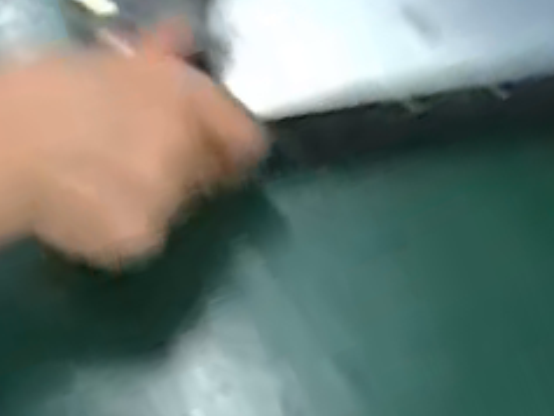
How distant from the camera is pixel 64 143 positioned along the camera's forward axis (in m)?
0.430

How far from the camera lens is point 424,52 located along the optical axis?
1.584 ft

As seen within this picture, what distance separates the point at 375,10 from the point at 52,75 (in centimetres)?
13.3

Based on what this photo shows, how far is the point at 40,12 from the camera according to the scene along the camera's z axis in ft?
1.825

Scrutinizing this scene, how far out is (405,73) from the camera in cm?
48.0

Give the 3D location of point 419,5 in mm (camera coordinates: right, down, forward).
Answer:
(52, -73, 497)

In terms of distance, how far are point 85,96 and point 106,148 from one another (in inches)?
0.68

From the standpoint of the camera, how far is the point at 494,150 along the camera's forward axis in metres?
0.489

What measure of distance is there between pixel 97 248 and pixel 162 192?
0.027m

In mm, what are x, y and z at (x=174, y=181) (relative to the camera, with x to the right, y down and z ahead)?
(-32, -9, 441)

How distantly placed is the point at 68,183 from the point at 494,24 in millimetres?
162

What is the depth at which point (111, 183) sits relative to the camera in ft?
1.427

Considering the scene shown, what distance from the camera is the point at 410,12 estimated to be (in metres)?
0.497

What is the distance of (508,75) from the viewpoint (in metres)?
0.479

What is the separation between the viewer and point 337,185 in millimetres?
493

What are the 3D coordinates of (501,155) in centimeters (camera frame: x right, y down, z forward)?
(8.0, -1.9, 49.0)

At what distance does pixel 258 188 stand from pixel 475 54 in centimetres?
9.0

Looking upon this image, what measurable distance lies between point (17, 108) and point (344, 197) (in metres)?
0.127
